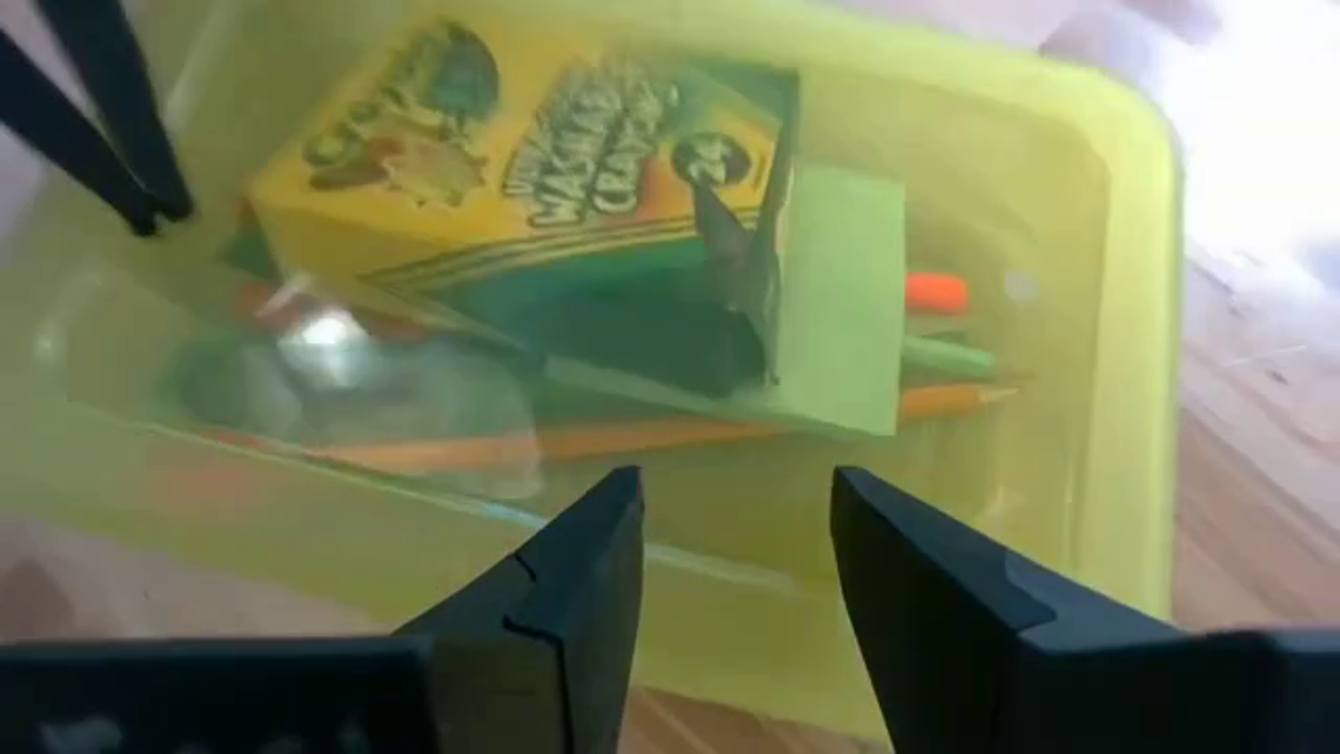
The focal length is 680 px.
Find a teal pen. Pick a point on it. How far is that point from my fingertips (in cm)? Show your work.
Where the fingertips would meet: pixel (748, 494), depth ≈ 10.9 cm
Teal pen: pixel (947, 357), depth ≈ 17.6 cm
Ahead = object depth - fingertip depth = 17.6 - 10.9 = 6.7 cm
Right of the fingertips ≈ 5.8 cm
Down from the fingertips ≈ -2.4 cm
Straight-line distance = √(ahead² + right² + down²) = √(6.7² + 5.8² + (-2.4)²) = 9.2 cm
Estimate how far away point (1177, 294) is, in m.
0.184
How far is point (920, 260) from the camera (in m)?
0.186
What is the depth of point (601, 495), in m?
0.093
